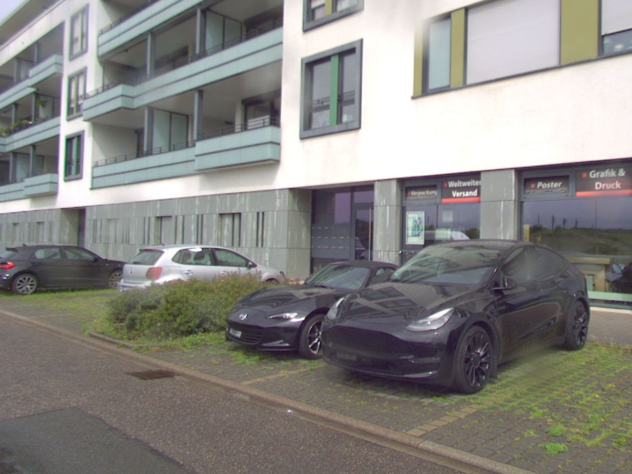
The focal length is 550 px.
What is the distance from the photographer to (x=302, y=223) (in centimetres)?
1907

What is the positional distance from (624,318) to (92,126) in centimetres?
2954

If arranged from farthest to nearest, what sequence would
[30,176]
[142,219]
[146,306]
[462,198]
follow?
[30,176], [142,219], [462,198], [146,306]

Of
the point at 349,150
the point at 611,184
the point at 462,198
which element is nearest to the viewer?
the point at 611,184

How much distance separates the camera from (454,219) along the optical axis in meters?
14.5

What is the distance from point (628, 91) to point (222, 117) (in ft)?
71.6

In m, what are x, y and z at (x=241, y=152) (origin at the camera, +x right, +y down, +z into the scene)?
(-2.61, -2.95, 20.08)

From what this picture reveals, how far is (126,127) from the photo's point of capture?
32661 mm

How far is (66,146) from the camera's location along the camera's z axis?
1360 inches

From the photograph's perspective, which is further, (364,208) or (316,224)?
(316,224)

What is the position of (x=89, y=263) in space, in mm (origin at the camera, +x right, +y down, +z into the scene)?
(-6809, 749, 17862)

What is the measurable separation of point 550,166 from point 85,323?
33.0ft

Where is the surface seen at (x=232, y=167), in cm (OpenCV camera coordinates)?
(-305, -255, 2126)

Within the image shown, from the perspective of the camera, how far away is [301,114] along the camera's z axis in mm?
18254

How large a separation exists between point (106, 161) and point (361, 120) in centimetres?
2073

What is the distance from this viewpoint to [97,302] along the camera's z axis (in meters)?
14.7

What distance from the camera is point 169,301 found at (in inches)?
358

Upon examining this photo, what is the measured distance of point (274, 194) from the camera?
1932cm

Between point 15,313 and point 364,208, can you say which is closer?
point 15,313

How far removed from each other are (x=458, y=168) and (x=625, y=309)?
513cm

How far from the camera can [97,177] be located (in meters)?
31.3

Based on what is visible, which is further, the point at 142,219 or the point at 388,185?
the point at 142,219

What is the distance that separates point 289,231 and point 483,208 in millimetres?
7193
